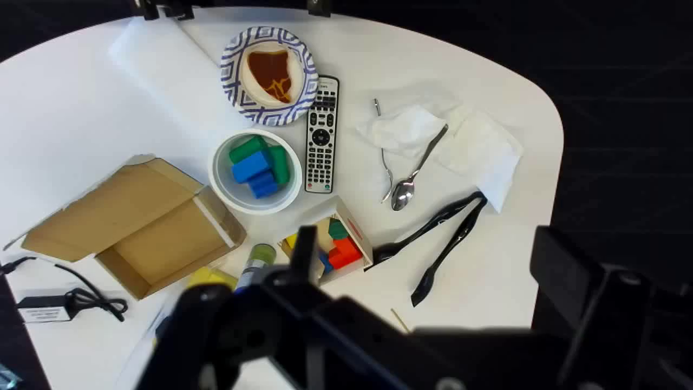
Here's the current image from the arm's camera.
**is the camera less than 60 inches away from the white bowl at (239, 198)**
Yes.

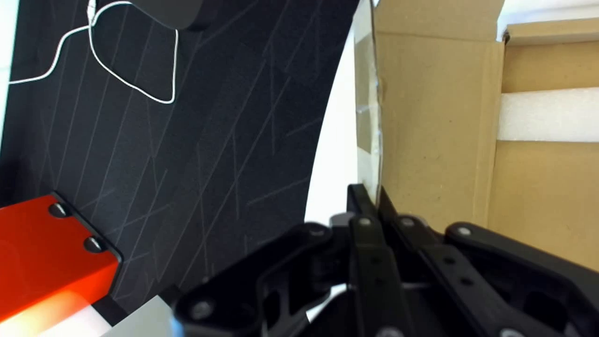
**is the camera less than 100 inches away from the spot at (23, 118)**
Yes.

